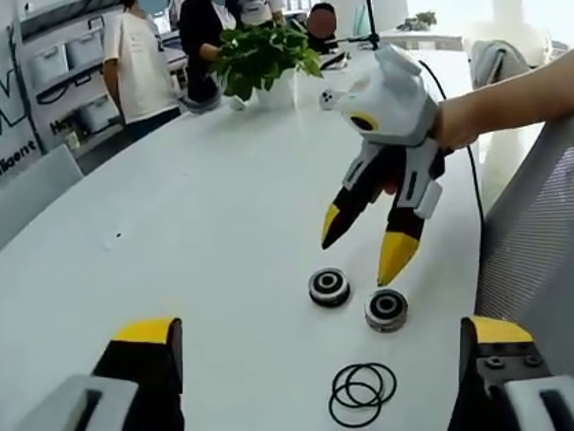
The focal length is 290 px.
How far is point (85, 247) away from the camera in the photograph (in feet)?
1.66

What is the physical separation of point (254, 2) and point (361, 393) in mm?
1806

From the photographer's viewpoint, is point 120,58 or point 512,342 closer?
point 512,342

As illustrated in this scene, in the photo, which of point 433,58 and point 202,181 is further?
point 433,58

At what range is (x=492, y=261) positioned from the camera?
0.929ft

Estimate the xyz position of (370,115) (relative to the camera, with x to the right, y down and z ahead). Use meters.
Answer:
(0.068, -0.083, 0.224)

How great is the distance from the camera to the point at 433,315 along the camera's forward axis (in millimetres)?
250

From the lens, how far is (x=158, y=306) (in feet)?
1.14

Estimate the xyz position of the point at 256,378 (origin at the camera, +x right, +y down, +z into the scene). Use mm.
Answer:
(-35, 156, 248)

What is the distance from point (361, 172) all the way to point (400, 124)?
8.1 cm

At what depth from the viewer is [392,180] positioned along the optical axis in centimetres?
29.0

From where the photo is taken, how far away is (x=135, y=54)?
1.15 meters

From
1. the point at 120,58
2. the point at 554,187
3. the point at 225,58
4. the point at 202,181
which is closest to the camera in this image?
the point at 554,187

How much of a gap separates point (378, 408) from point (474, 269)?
18.6 centimetres

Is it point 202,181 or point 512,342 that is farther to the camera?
point 202,181

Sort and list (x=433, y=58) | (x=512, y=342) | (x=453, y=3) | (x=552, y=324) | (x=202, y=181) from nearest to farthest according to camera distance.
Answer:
(x=512, y=342) < (x=552, y=324) < (x=202, y=181) < (x=433, y=58) < (x=453, y=3)

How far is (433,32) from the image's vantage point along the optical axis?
3.10m

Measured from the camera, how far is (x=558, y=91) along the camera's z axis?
7.00 inches

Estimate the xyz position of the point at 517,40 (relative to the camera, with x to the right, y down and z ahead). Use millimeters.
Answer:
(3776, -2940, 3052)

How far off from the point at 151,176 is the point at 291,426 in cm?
67.4

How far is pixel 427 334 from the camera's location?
9.30 inches

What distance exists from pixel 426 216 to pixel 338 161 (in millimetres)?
328

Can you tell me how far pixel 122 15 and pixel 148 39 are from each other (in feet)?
0.71
